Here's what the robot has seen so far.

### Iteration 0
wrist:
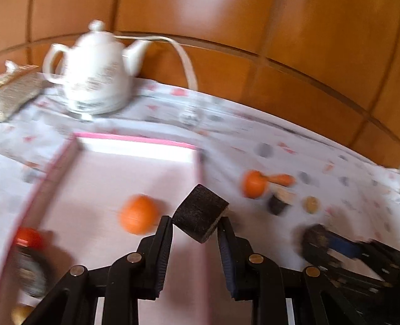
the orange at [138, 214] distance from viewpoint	16 centimeters.
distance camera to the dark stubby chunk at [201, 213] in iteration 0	11 centimeters.
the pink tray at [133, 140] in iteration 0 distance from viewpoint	26 centimeters.

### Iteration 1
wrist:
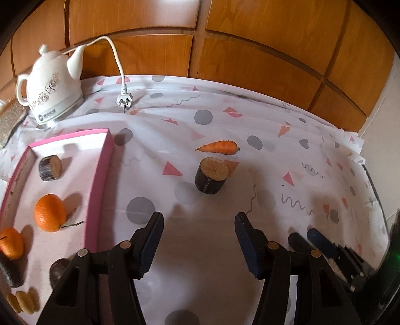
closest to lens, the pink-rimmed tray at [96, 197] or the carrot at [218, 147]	The pink-rimmed tray.
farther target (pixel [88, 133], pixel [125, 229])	Pixel [88, 133].
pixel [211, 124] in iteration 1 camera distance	26 centimeters.
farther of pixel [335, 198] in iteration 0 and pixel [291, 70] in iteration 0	Pixel [291, 70] in iteration 0.
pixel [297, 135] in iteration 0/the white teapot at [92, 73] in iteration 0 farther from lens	Pixel [297, 135] in iteration 0.
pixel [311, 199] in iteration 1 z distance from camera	20 centimeters.
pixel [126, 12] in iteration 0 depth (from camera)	35 centimeters.
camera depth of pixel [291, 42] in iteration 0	35 centimeters.
